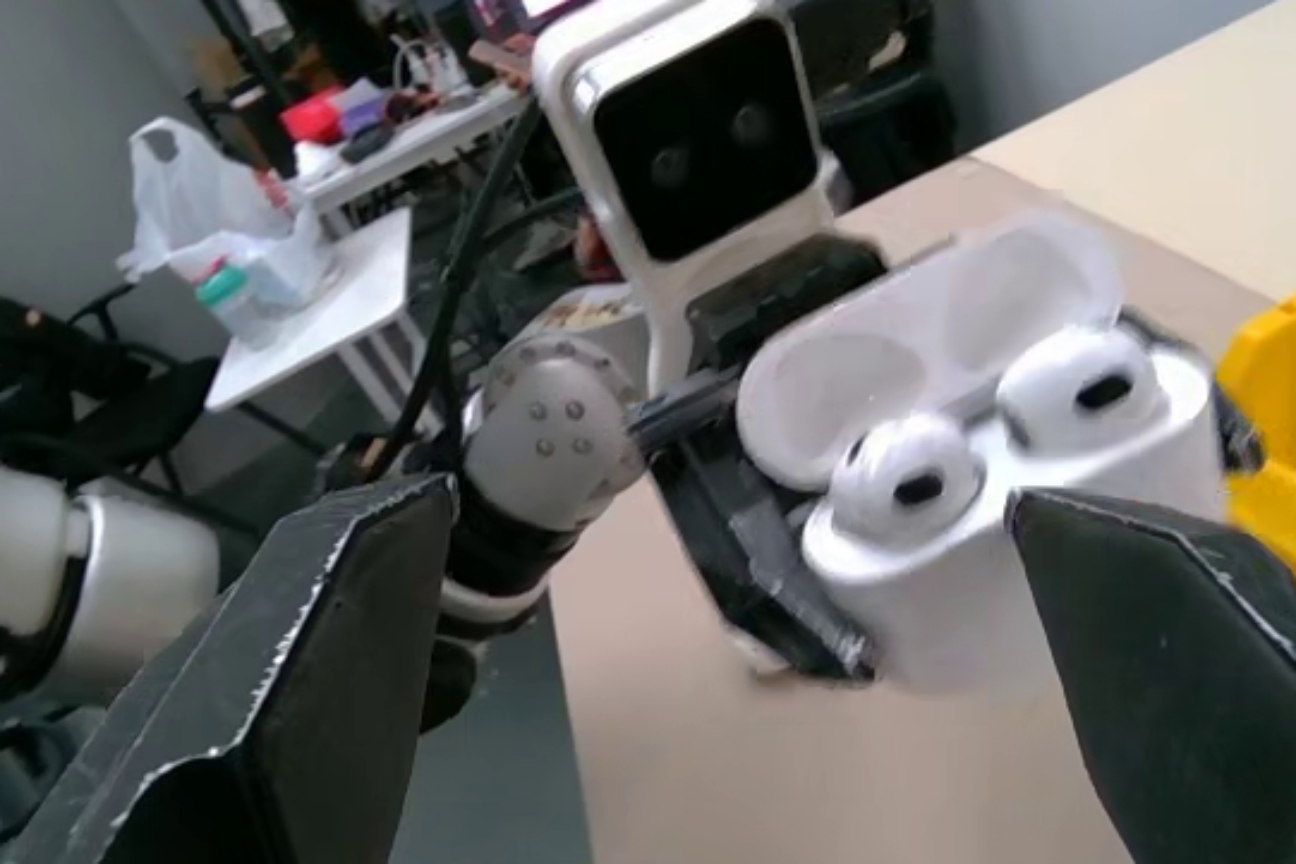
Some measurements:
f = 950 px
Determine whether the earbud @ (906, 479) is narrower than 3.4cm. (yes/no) yes
